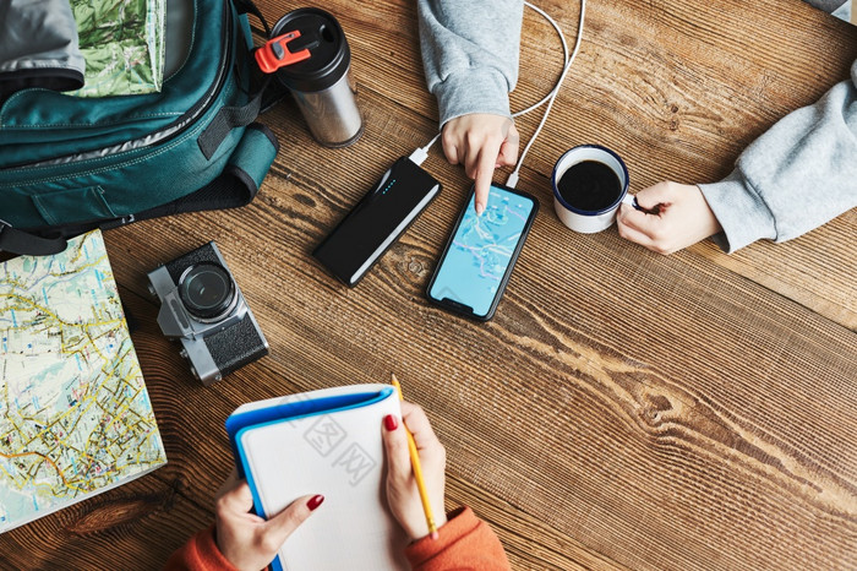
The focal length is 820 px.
<question>Judging from the image, how far is the smartphone at (482, 253) from the yellow pencil at (418, 471)?</question>
<answer>I get 26.8cm.</answer>
<question>Say the depth of the stainless steel thermos.</question>
<answer>Its depth is about 81.9cm.</answer>
<question>Distance of the smartphone at (482, 253) from the lens?</question>
<answer>Roughly 89.8cm.</answer>
<question>what is distance of the vintage film camera to the camera</question>
<answer>Depth: 84.5cm.</answer>
<question>Of the two, the yellow pencil at (418, 471) and the spot at (731, 373), which one is farther back?</question>
<answer>Looks like the spot at (731, 373).</answer>
<question>what is distance of the spot at (25, 1) to the camera</question>
<answer>Its depth is about 77.8cm.</answer>
